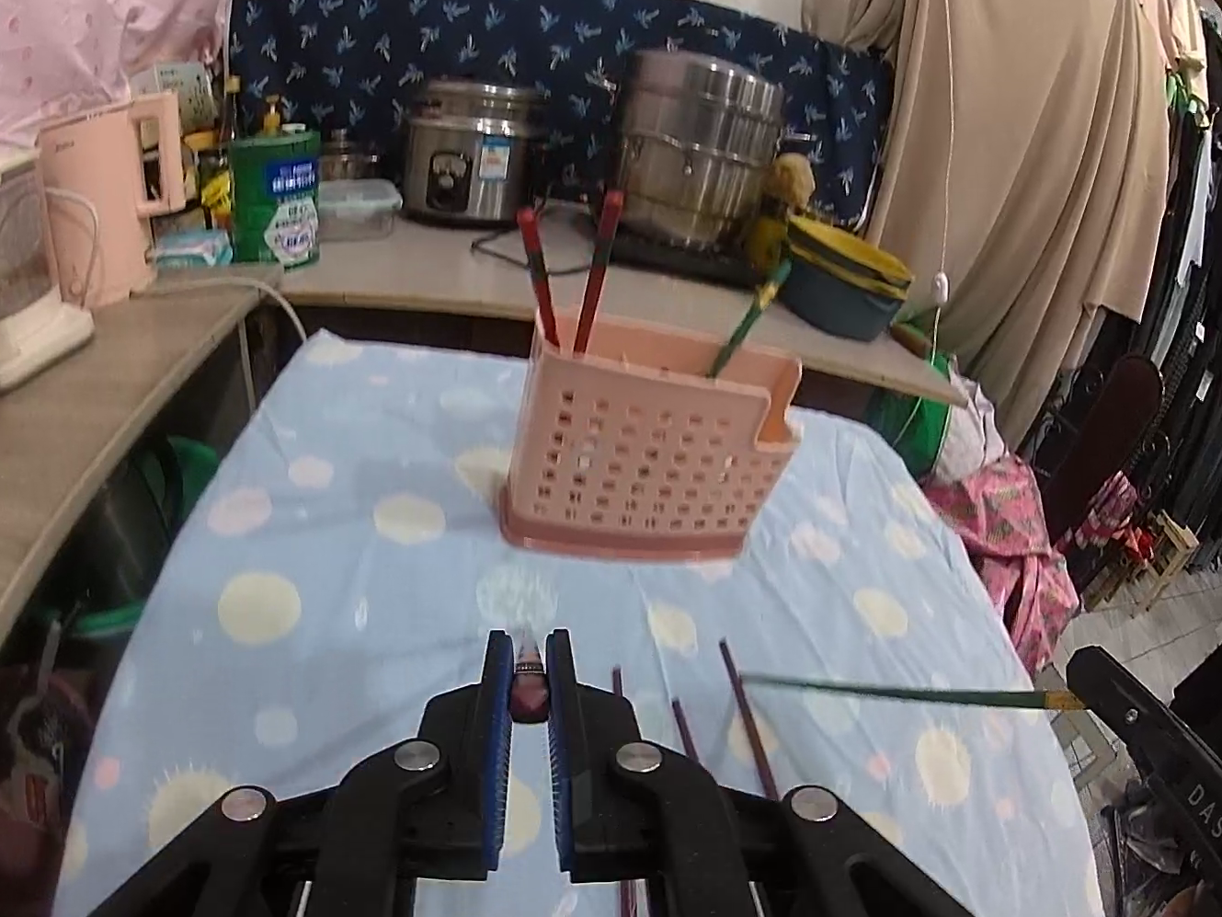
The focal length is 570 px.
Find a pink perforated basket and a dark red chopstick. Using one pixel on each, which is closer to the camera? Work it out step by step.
Pink perforated basket: pixel (647, 464), depth ~ 33.9 cm
Dark red chopstick: pixel (530, 700), depth ~ 11.4 cm
Depths: 11.4 < 33.9
Closer to the camera: dark red chopstick
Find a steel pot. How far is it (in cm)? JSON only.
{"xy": [698, 142], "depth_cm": 69.2}
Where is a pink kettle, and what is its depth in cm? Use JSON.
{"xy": [109, 197], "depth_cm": 43.6}
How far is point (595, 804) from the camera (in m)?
0.07
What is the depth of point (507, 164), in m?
0.81
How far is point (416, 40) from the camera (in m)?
0.85
